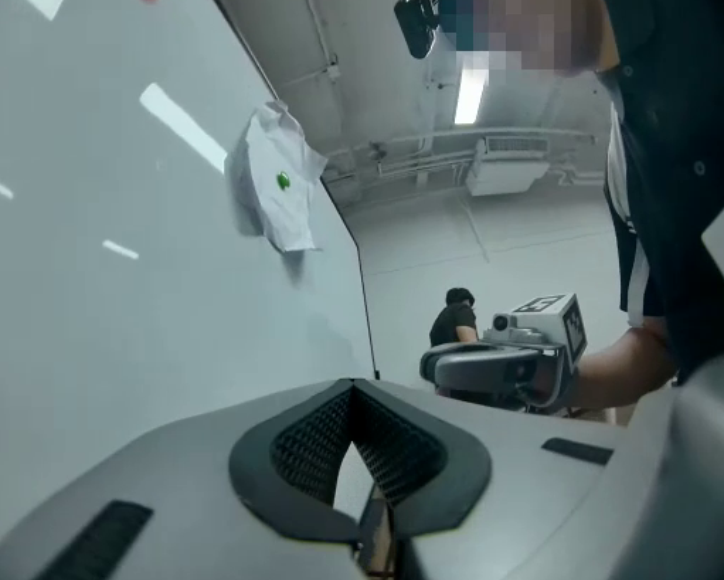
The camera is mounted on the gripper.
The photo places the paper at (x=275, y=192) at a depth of 0.30 m.
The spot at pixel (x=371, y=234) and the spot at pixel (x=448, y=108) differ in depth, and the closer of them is the spot at pixel (x=448, y=108).
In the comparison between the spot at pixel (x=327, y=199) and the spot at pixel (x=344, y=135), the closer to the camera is the spot at pixel (x=327, y=199).
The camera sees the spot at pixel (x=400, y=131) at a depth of 1.86 m.
